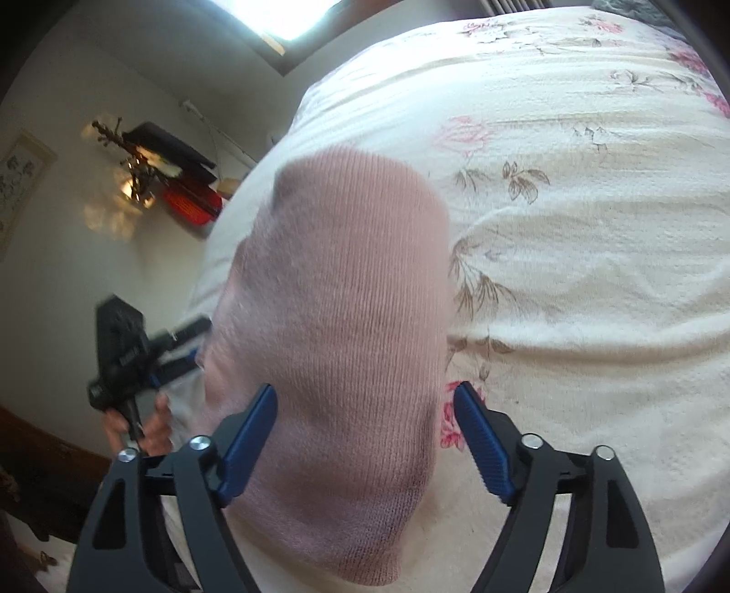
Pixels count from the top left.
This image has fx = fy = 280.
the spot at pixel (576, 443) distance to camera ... 11.2 cm
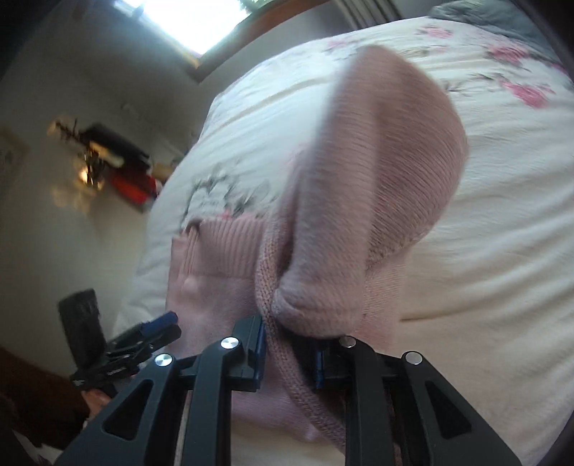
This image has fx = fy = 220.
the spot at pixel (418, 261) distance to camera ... 16.9 cm
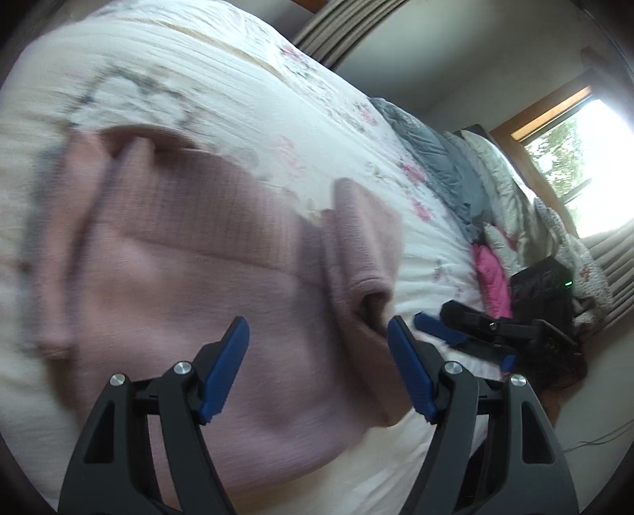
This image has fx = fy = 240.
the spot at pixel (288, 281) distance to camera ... 19.8 cm
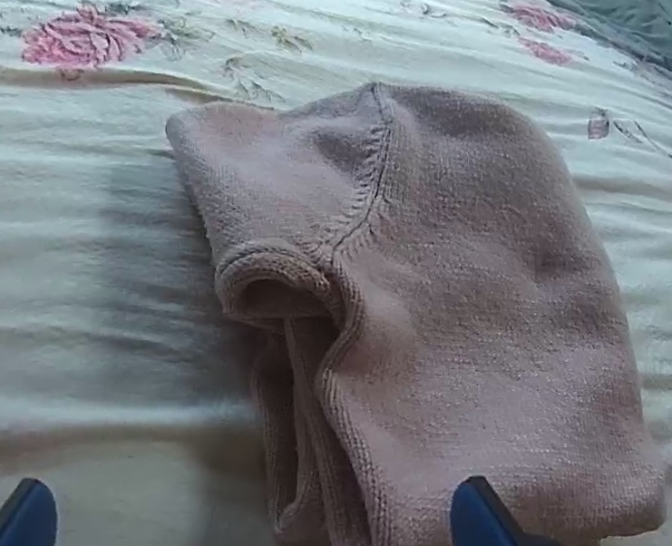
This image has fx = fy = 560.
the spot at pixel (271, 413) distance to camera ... 22.9 cm
